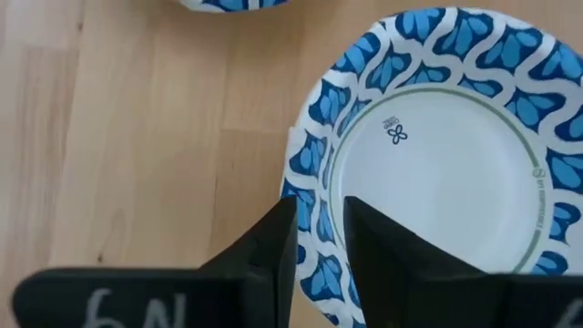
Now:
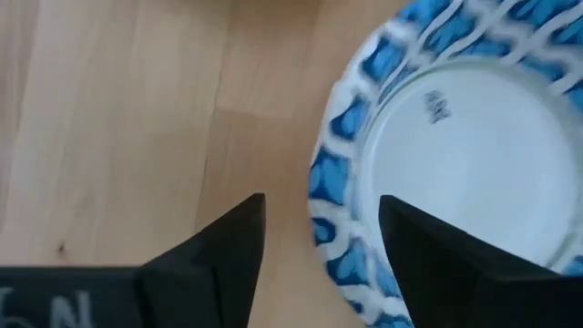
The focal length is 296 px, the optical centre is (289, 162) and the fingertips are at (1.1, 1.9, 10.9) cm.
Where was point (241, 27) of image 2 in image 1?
[238, 59]
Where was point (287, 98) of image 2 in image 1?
[281, 115]
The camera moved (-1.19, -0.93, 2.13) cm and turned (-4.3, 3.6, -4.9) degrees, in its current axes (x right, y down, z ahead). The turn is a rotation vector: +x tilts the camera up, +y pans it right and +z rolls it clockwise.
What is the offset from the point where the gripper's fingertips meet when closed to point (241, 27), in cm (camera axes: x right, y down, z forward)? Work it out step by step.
Same point in image 1: (238, 59)
Lens distortion: small
Without the rotation = (238, 59) rotated by (4.3, -3.6, 4.9) degrees = (227, 27)
Shift in x = 227 − 241 = -14 px
Pixels from centre = 227 − 289 = -62 px
Depth = (focal length × move right − pixels from centre × move ahead) / shift = (296 × (-1.19) − (-62) × 2.13) / (-14) = (-352.24 − (-132.06)) / (-14) = -220.18 / (-14) = 15.7 cm
Right of the camera = (x − centre x) × depth / focal length = (241 − 289) × 15.7 / 296 = -2.5 cm
Down from the camera = (y − centre y) × depth / focal length = (27 − 162) × 15.7 / 296 = -7.2 cm
Offset = (right, down, depth) − fingertips = (-2.5, -7.2, 15.7) − (1.1, 1.9, 10.9) = (-3.6, -9.1, 4.8) cm
Between the fingers? no
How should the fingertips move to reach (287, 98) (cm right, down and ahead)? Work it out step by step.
Same point in image 1: (281, 115)
Lens distortion: small
Without the rotation = (281, 115) rotated by (4.3, -3.6, 4.9) degrees = (267, 90)
Shift in x = 267 − 287 = -20 px
Pixels from centre = 267 − 289 = -22 px
Depth = (focal length × move right − pixels from centre × move ahead) / shift = (296 × (-1.19) − (-22) × 2.13) / (-20) = (-352.24 − (-46.86)) / (-20) = -305.38 / (-20) = 15.3 cm
Right of the camera = (x − centre x) × depth / focal length = (287 − 289) × 15.3 / 296 = -0.1 cm
Down from the camera = (y − centre y) × depth / focal length = (98 − 162) × 15.3 / 296 = -3.3 cm
Offset = (right, down, depth) − fingertips = (-0.1, -3.3, 15.3) − (1.1, 1.9, 10.9) = (-1.2, -5.2, 4.4) cm
Between the fingers? no
